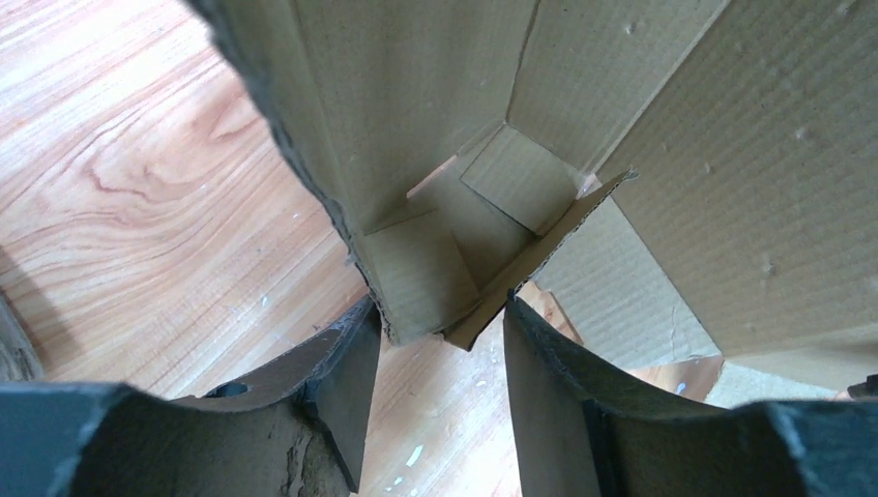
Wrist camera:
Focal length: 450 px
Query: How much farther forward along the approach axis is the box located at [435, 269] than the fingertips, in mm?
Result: 27mm
